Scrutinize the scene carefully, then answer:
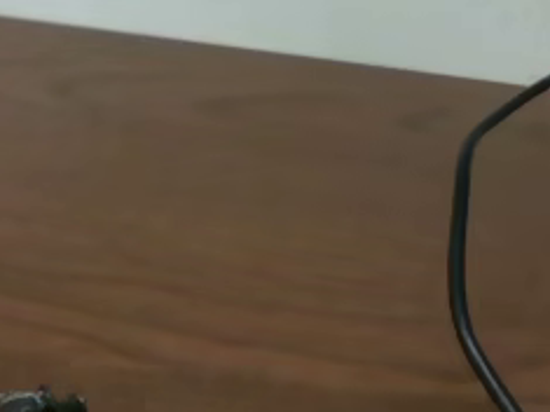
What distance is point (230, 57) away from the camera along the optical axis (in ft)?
2.006

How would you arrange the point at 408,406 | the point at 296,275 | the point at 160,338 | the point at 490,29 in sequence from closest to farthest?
the point at 408,406 → the point at 160,338 → the point at 296,275 → the point at 490,29

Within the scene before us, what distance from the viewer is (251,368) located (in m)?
0.331

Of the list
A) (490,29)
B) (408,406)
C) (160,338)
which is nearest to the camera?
(408,406)

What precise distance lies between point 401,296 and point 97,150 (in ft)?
0.710

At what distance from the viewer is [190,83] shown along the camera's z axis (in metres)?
0.571

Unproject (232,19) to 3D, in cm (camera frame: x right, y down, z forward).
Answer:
(-3.1, -14.8, 61.8)

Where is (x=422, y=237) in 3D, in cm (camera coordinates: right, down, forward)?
(8.1, 1.7, 41.0)

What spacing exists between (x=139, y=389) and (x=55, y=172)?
0.599 feet

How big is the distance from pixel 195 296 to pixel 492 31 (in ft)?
1.128

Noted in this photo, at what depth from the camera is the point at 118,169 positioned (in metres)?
0.468

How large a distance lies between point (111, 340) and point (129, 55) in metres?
0.314

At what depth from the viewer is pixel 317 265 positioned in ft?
1.278

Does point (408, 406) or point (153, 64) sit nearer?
point (408, 406)

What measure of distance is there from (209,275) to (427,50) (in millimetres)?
307

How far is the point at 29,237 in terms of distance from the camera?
41.1 cm

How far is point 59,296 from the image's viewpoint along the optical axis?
373 millimetres

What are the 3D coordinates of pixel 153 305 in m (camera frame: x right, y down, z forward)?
(-0.053, 0.045, 0.367)

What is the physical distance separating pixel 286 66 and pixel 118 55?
12.6cm

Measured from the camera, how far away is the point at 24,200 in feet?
1.438

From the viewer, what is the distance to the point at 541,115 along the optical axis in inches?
21.15

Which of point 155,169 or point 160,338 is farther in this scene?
point 155,169
